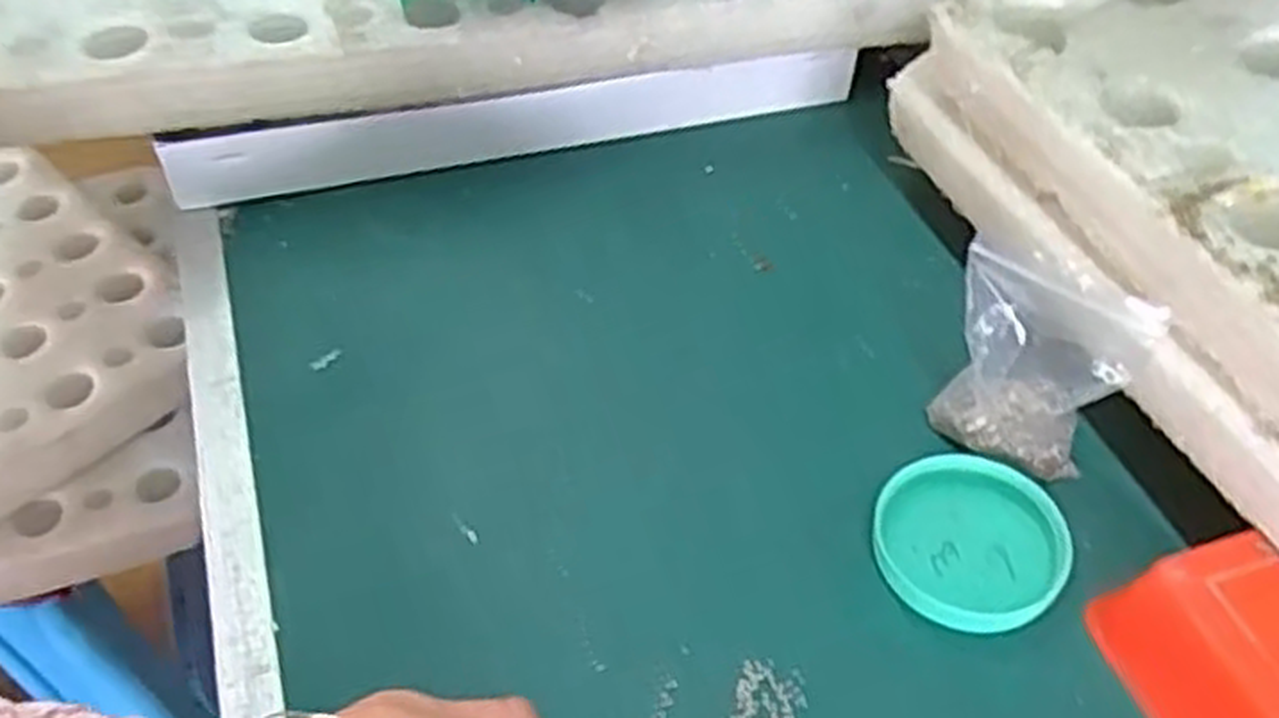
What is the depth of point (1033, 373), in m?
0.378
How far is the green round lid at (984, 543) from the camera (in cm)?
38.8
